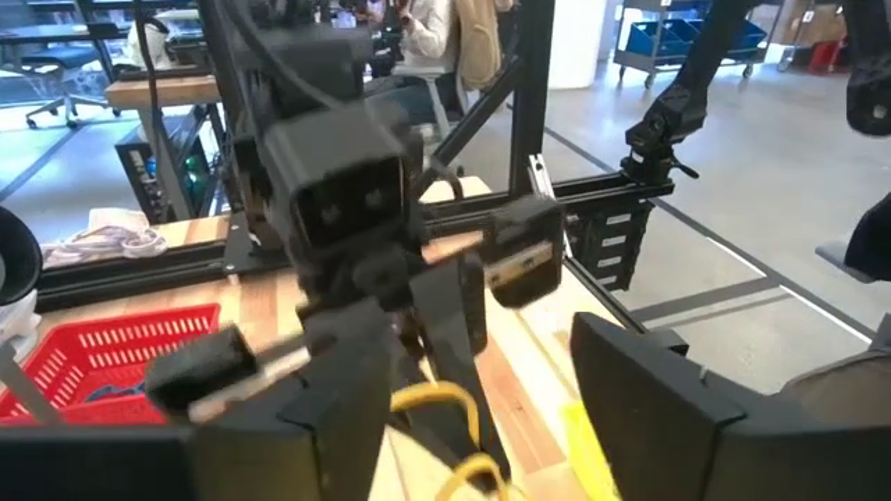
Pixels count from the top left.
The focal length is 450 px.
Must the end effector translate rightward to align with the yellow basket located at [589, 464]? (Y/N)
Y
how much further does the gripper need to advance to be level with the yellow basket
141 mm
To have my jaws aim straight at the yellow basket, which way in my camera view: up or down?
Down
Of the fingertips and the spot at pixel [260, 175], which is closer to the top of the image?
The spot at pixel [260, 175]
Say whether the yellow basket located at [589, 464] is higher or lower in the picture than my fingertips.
Lower
